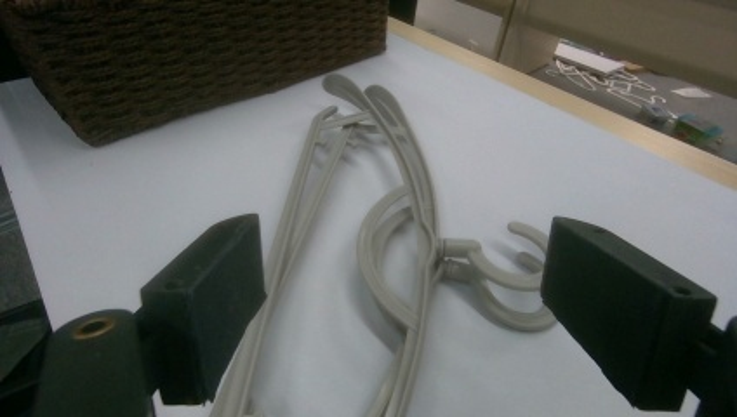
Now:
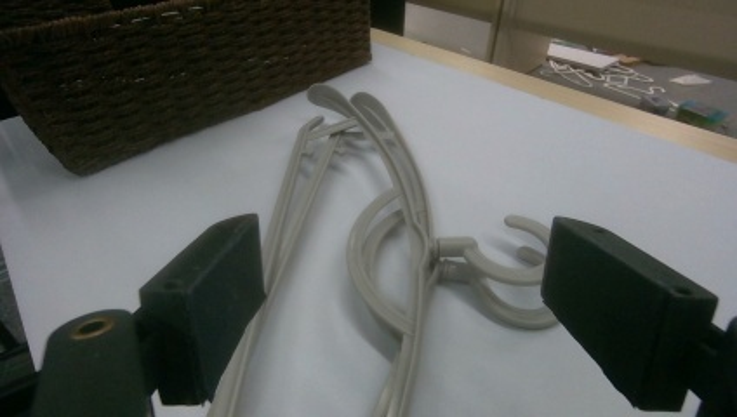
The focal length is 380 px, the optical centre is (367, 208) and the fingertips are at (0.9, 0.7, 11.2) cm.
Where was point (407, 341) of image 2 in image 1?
[411, 335]
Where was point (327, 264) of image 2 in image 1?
[336, 255]
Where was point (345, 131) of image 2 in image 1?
[357, 123]
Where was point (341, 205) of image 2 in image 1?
[351, 197]
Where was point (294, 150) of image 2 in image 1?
[308, 138]
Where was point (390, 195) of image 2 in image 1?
[400, 192]
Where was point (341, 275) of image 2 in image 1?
[350, 266]
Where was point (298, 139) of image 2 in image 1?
[311, 128]
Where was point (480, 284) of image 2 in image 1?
[480, 285]
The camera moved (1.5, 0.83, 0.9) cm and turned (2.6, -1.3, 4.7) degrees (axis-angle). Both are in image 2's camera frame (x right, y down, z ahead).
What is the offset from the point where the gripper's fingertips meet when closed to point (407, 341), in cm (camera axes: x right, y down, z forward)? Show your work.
In image 1: (411, 335)
Lens distortion: small
With the camera's turn undone = (411, 335) rotated by (-2.6, 1.3, -4.7) degrees = (432, 350)
Disparity in x = 432 - 407 = 25 px
Pixels from centre = 432 - 367 = 65 px
Depth = (focal length * move right - pixels from centre * move ahead) / disparity = (380 * 1.5 - 65 * 0.9) / 25 = (570 - 58.5) / 25 = 511.5 / 25 = 20.5 cm
Right of the camera = (x - centre x) * depth / focal length = (407 - 367) * 20.5 / 380 = 2.2 cm
Down from the camera = (y - centre y) * depth / focal length = (341 - 208) * 20.5 / 380 = 7.2 cm
From the fingertips = (right, down, depth) - fingertips = (2.2, 7.2, 20.5) - (0.9, 0.7, 11.2) = (1.3, 6.5, 9.3) cm
Between the fingers? no
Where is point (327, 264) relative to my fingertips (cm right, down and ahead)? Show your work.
In image 1: (336, 255)
Lens distortion: small
With the camera's turn undone = (336, 255) rotated by (-2.6, 1.3, -4.7) degrees = (349, 275)
Disparity in x = 349 - 327 = 22 px
Pixels from centre = 349 - 367 = -18 px
Depth = (focal length * move right - pixels from centre * move ahead) / disparity = (380 * 1.5 - (-18) * 0.9) / 22 = (570 - (-16.2)) / 22 = 586.2 / 22 = 26.6 cm
Right of the camera = (x - centre x) * depth / focal length = (327 - 367) * 26.6 / 380 = -2.8 cm
Down from the camera = (y - centre y) * depth / focal length = (264 - 208) * 26.6 / 380 = 3.9 cm
From the fingertips = (right, down, depth) - fingertips = (-2.8, 3.9, 26.6) - (0.9, 0.7, 11.2) = (-3.7, 3.2, 15.4) cm
Between the fingers? no
